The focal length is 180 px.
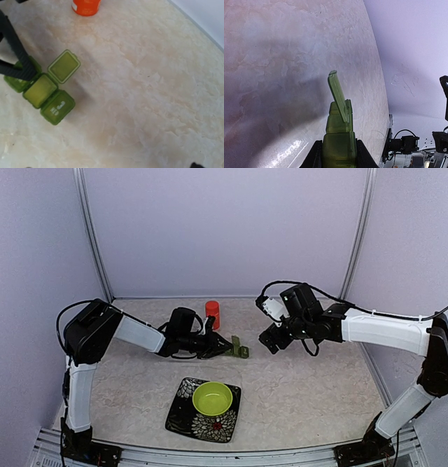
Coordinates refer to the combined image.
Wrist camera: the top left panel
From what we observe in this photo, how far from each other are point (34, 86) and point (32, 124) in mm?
67

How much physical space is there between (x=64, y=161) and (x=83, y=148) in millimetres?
32

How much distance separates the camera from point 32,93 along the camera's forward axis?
0.660 ft

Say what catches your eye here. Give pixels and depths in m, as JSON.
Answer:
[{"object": "pillbox", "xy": [42, 92], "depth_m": 0.204}]

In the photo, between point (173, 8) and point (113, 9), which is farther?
point (173, 8)

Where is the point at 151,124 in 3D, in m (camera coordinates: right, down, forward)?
(0.067, 0.066, 0.284)

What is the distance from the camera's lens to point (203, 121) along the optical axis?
313 mm

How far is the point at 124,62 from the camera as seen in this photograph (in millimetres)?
311

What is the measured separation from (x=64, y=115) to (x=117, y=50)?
0.519 feet

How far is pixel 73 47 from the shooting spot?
0.296 metres

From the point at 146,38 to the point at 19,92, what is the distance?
0.831 feet

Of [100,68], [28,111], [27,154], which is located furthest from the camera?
[100,68]

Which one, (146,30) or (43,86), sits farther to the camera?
(146,30)

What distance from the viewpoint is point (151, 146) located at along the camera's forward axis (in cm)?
27.1

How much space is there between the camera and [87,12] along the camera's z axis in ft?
1.030

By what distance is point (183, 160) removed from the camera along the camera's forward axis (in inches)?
10.88

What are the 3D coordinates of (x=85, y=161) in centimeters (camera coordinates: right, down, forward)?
(-3.5, 11.0, 23.8)

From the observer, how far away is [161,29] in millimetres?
366
